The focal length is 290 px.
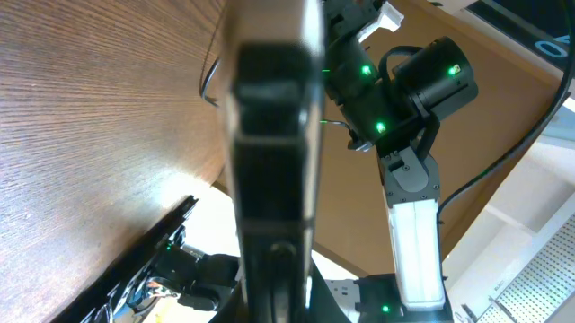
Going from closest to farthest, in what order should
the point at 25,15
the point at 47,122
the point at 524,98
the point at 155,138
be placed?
the point at 25,15 → the point at 47,122 → the point at 155,138 → the point at 524,98

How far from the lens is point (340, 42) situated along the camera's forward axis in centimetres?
30.1

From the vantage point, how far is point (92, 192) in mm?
217

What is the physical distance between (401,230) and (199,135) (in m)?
0.30

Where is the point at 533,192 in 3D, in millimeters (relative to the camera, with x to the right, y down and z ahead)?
(1839, 228, 2167)

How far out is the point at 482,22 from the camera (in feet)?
2.85

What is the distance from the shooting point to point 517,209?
220.7cm

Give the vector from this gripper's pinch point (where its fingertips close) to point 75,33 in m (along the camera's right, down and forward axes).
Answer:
(-0.093, -0.090, 0.032)

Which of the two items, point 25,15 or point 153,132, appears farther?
point 153,132

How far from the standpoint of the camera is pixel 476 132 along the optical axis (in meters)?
0.92

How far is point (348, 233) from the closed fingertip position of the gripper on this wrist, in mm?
967

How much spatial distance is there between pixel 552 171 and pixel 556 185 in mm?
120

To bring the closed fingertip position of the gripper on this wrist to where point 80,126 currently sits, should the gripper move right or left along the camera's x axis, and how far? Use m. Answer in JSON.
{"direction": "left", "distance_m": 0.117}

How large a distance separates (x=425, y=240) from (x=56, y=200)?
0.37 m

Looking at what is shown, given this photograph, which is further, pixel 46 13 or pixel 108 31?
pixel 108 31

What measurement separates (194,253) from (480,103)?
3.062 ft

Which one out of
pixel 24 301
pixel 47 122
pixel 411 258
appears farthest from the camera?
pixel 411 258

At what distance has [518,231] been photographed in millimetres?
2325

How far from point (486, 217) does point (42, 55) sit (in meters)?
2.94

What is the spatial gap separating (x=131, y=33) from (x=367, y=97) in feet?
0.74

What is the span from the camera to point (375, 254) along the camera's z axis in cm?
102.2

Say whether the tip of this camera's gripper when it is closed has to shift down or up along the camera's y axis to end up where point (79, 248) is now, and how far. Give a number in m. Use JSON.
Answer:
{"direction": "down", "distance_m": 0.042}

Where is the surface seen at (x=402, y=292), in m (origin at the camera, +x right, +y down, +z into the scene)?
(0.156, 0.178, 0.394)

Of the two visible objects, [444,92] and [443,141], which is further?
[443,141]

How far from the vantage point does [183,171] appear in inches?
17.92

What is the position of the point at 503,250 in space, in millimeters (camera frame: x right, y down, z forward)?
(1766, 729, 2368)

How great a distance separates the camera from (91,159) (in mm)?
191
